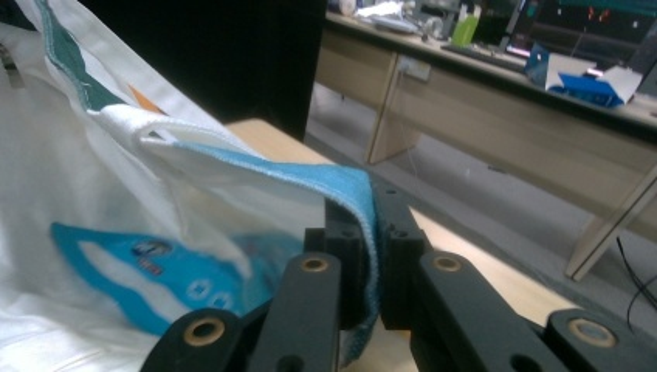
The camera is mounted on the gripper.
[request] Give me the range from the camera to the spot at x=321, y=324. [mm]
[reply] 55 millimetres
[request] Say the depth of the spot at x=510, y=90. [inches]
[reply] 55.5 inches
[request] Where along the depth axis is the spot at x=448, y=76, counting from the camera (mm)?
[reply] 1615 millimetres
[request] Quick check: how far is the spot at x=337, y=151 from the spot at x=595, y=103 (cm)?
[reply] 128.9 centimetres
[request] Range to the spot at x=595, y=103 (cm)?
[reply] 123.7 centimetres
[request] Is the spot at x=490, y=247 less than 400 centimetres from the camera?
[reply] yes
